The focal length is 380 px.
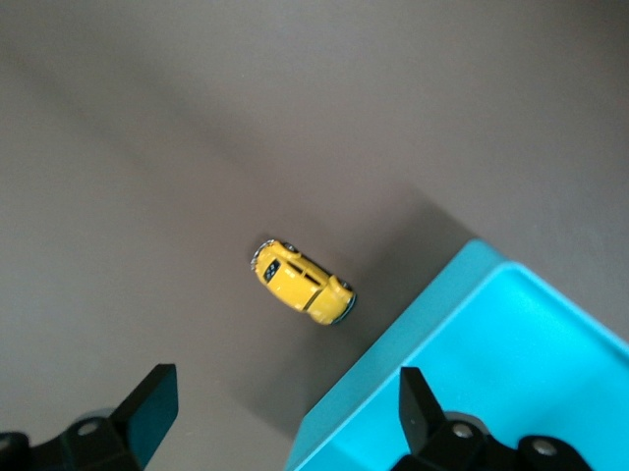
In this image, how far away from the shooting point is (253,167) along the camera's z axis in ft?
1.27

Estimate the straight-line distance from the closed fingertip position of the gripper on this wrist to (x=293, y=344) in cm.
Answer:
29.0

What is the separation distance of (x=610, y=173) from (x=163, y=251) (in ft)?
1.51

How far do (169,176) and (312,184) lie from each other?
6.01 inches

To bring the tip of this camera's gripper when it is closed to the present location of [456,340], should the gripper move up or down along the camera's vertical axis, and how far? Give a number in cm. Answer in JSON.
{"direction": "down", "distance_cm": 5.2}

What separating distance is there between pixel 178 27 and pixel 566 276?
0.45 m

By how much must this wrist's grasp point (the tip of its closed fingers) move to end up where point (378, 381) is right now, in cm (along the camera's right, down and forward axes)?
(6.5, 6.6, 16.7)

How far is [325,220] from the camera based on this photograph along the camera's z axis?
39.6 cm

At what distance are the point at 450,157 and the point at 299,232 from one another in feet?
0.55

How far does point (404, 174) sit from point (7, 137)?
1.405 ft

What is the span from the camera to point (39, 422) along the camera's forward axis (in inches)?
21.17

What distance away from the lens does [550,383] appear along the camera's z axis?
0.41 m

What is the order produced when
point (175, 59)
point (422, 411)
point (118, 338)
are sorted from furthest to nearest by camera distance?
point (118, 338) > point (175, 59) > point (422, 411)

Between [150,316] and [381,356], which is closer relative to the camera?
[381,356]

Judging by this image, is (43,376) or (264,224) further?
(43,376)

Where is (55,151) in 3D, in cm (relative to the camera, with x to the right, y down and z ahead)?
(-28.5, -9.3, 41.0)

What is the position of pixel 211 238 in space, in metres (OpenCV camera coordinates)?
(-0.115, 0.002, 0.418)

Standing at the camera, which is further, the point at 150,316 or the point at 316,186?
the point at 150,316

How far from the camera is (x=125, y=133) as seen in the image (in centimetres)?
39.4

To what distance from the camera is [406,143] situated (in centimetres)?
36.2

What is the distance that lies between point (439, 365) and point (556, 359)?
12.2 centimetres

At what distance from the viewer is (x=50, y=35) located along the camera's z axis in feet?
1.23

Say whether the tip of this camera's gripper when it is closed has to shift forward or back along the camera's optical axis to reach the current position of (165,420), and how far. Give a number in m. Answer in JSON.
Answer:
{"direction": "back", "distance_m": 0.025}

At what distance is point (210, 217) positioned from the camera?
41.1 cm

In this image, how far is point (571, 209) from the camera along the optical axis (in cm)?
36.1

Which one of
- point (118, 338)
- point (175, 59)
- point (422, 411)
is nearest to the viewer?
point (422, 411)

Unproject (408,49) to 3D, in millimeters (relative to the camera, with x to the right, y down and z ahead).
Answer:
(82, -168, 338)
